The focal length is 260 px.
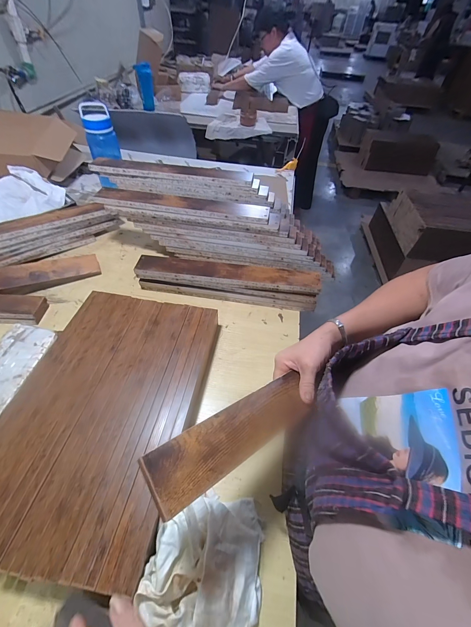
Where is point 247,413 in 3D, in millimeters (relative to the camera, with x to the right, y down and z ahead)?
(15, 126, 332)

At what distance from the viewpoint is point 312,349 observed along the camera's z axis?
0.399 m

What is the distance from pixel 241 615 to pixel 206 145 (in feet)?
7.919

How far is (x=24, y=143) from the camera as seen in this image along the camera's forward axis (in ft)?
3.424

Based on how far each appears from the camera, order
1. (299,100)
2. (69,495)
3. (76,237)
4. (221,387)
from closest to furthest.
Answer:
(69,495) → (221,387) → (76,237) → (299,100)

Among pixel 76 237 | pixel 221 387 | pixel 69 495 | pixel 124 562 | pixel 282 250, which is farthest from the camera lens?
pixel 76 237

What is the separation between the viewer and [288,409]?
0.366 meters

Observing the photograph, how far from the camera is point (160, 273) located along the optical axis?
661 millimetres

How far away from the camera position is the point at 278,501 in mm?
365

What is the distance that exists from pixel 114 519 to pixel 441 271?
572mm

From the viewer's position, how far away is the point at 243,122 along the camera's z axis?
1702mm

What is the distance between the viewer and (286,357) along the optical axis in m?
0.405

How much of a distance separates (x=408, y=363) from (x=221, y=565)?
1.140 feet

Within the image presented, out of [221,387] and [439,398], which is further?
[221,387]

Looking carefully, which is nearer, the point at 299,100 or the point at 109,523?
the point at 109,523

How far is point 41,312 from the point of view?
63.9 centimetres

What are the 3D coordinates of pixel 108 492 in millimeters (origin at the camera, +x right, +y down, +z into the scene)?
(-184, 259, 382)

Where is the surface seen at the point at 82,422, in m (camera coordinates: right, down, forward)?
(-0.256, 0.183, 0.442)

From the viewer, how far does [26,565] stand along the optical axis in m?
0.329

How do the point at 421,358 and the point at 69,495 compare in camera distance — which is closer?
the point at 421,358

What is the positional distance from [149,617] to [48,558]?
0.481 ft

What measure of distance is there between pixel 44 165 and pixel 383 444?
1.285m

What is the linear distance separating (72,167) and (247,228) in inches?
40.04
